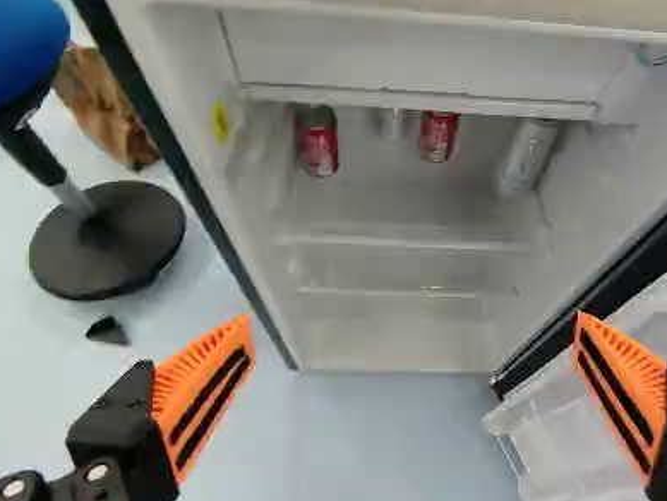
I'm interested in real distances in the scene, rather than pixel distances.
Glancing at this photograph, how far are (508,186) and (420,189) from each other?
175mm

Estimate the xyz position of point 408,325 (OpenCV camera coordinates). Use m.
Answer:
(0.171, 0.168, 0.913)

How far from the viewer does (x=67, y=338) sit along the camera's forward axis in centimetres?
95.9

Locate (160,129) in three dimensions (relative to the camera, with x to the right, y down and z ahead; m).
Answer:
(-0.126, -0.090, 0.329)

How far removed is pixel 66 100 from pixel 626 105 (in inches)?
51.90

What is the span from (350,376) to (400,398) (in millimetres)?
112

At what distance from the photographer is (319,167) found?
624 mm

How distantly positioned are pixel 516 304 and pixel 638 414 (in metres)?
0.629

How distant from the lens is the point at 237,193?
0.421 metres

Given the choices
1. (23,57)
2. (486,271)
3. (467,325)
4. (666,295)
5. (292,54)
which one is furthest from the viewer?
(467,325)

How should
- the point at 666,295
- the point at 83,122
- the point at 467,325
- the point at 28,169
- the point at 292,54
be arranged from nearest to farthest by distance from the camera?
the point at 666,295 → the point at 292,54 → the point at 28,169 → the point at 467,325 → the point at 83,122

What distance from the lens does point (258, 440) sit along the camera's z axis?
2.682ft

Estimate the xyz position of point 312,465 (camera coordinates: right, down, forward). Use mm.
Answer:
(-33, 394, 784)

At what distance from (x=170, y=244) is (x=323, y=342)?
39.1 cm

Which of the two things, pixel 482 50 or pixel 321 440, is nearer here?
pixel 482 50

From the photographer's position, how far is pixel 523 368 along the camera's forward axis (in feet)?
2.168

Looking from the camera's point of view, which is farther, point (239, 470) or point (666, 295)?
point (239, 470)

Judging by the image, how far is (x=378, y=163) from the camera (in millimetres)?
706

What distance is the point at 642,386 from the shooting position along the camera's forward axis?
0.379ft

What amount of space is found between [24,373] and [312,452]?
1.948 ft

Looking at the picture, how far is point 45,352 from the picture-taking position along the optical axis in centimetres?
94.9

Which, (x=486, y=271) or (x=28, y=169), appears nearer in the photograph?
(x=486, y=271)

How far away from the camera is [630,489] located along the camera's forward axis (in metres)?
0.407
